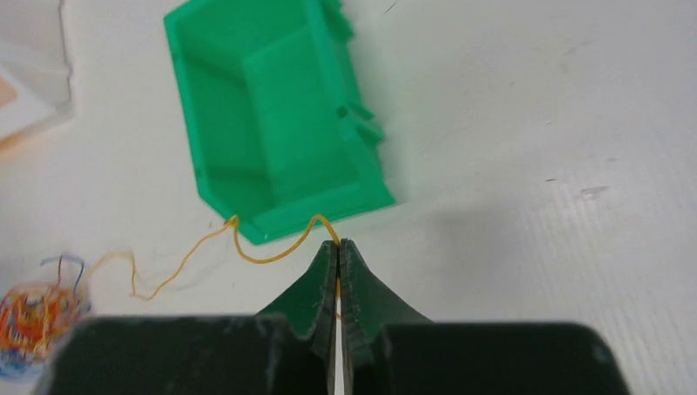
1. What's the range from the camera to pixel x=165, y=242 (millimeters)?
375 millimeters
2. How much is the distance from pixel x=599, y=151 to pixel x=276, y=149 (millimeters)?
240 millimeters
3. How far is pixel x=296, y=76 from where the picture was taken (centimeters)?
32.2 centimeters
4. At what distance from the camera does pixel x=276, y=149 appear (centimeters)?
32.6 centimeters
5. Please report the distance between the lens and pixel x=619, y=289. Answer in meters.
0.237 meters
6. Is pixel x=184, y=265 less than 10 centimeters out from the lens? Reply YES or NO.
NO
